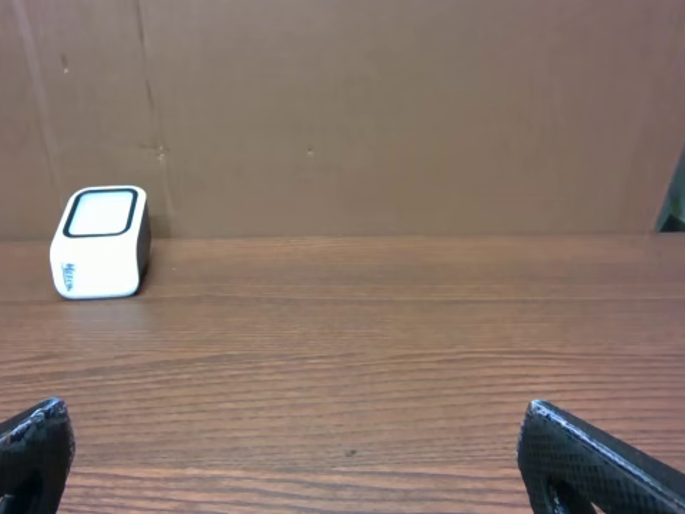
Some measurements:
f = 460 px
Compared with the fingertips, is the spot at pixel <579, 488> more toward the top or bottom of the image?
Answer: The spot at pixel <579, 488> is nearer the bottom of the image than the fingertips.
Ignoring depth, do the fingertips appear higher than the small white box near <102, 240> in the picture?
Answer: No.
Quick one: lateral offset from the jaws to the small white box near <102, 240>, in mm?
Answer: Looks like 203 millimetres left.
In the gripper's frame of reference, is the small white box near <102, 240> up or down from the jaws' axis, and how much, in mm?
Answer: Go 117 millimetres down.
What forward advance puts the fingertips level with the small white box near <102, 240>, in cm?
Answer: Roughly 38 centimetres ahead of the tips.
